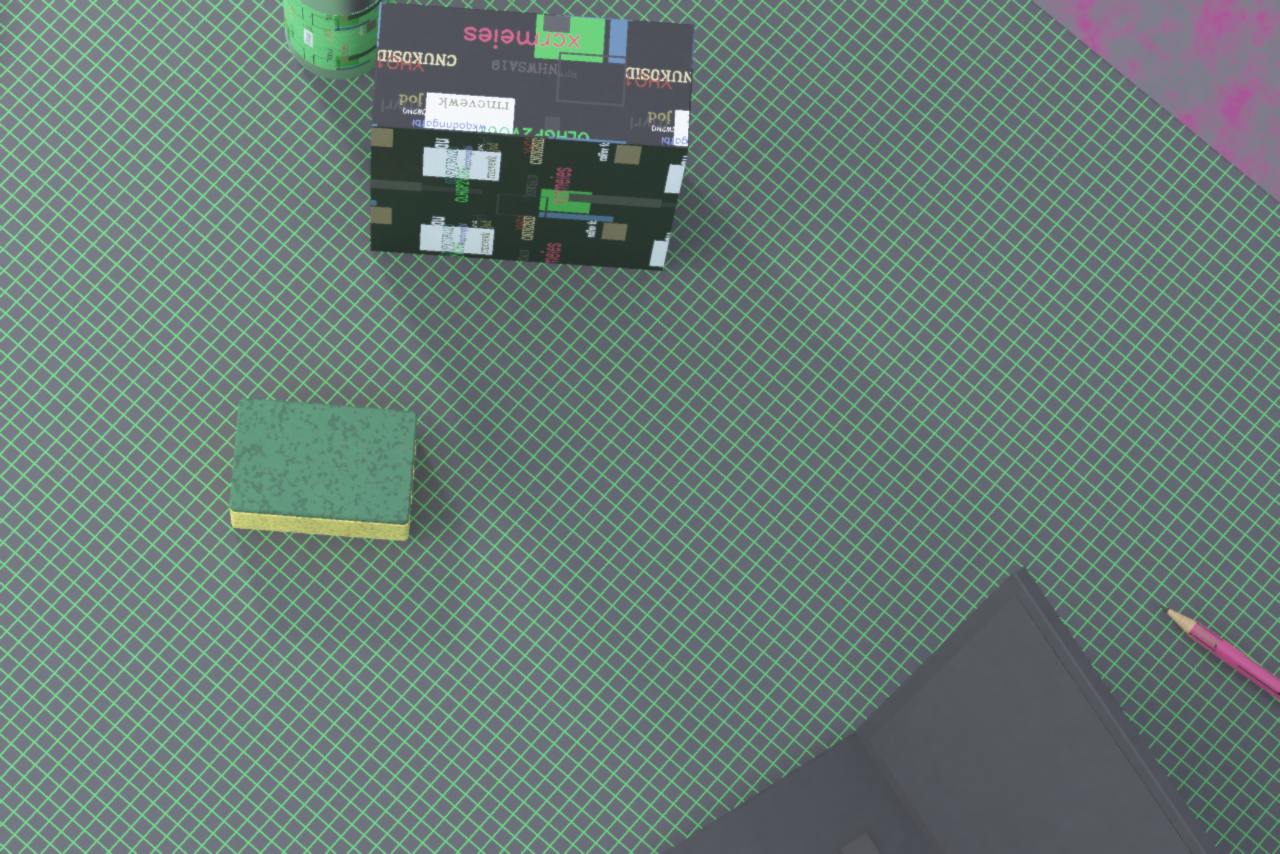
Taking depth into account, the box at (528, 135) and the sponge at (323, 469) are 0.8 feet apart.
Pixel (665, 201) and pixel (346, 12) are 0.6 feet apart.
The box at (528, 135) is at a depth of 7.1 feet.
From where the picture was taken, the sponge at (323, 469) is about 7.5 feet away.
The 3D distance between pixel (424, 131) and pixel (686, 783) comes to 1.2 feet.
